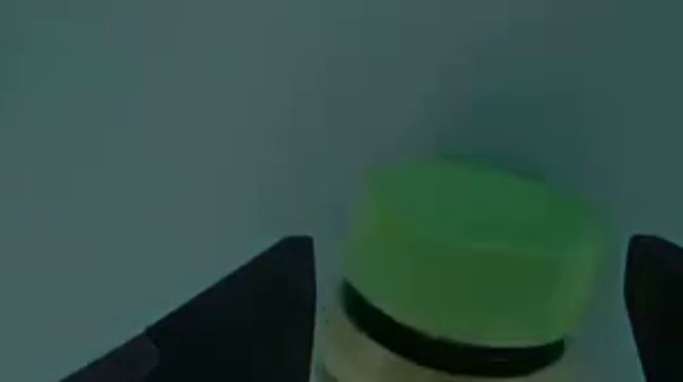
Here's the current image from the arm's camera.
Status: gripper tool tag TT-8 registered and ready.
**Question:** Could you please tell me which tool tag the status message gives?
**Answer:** The tool tag is TT-8.

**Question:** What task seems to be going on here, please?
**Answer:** Apparently grasping or releasing an object

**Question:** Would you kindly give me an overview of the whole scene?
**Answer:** The view is dim and blurry, with a plain grey-teal surface filling the background. Near the bottom, an object with a green, cap-like top, a black band and a pale lower part lies between two dark gripper fingers.

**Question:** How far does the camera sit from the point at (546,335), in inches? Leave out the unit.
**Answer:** 5.1

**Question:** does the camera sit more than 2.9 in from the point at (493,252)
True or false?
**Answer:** true

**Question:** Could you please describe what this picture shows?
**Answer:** A blurry, dim close-up shows an object with a green top and a dark band beneath it, sitting between two dark gripper fingers.

